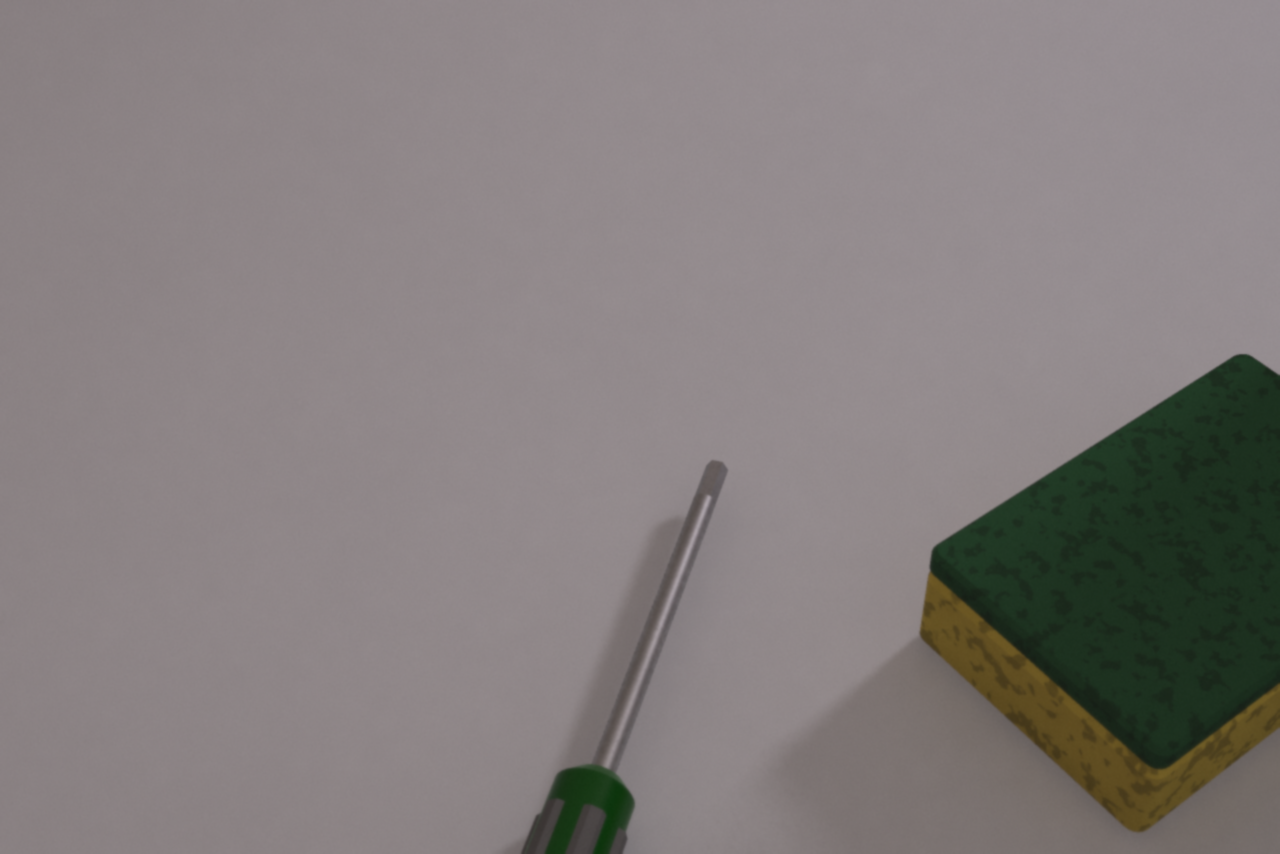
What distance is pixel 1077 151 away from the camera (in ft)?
1.47

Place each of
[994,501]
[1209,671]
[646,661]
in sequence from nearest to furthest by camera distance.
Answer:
[1209,671] < [646,661] < [994,501]

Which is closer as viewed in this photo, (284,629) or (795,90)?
(284,629)

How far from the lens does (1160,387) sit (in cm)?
38.8

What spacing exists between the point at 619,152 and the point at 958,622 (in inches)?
7.00

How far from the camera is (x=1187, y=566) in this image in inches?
12.51

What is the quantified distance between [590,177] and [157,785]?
19.3 cm

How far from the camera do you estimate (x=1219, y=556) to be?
319 mm

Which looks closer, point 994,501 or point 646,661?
point 646,661

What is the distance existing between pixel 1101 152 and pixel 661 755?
21.2 cm

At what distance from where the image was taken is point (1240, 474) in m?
0.33

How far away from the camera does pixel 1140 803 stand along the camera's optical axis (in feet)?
0.99

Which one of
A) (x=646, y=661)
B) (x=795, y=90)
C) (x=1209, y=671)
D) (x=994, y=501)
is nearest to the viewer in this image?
(x=1209, y=671)

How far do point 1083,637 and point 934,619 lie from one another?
0.107 ft

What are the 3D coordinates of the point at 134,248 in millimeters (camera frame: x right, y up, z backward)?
(-123, 44, -429)

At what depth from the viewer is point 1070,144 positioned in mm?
450

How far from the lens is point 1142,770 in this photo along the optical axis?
11.70 inches

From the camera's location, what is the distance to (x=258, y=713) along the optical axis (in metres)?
0.33

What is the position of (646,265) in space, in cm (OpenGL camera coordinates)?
(0.2, 3.9, -42.0)

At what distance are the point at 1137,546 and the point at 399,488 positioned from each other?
5.94 inches

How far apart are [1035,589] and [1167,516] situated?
0.105 ft

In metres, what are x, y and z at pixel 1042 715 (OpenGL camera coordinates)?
(0.072, -0.052, -0.315)
